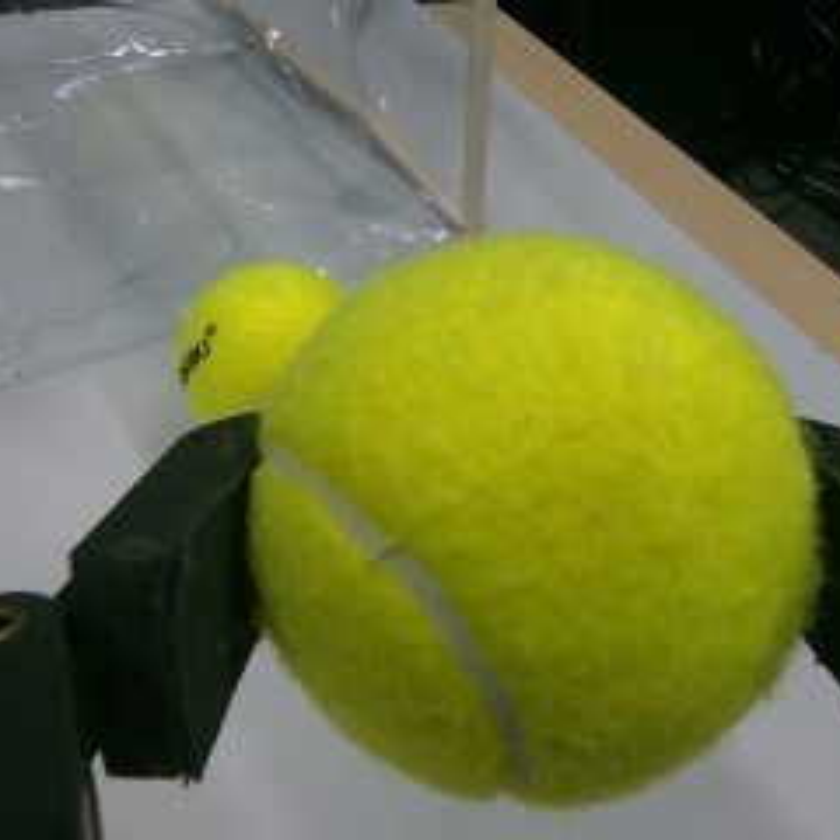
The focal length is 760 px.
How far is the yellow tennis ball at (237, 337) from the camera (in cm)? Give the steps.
True size ~ 5.4 cm
Edges: (188, 400), (293, 268)
Apparent size = sqrt((293 - 188)**2 + (400 - 268)**2) = 169 px
Distance from the camera = focal length * true size / apparent size = 760 * 5.4 / 169 = 24.3 cm
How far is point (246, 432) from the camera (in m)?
0.092
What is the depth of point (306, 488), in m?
0.077
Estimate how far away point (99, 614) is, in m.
0.067
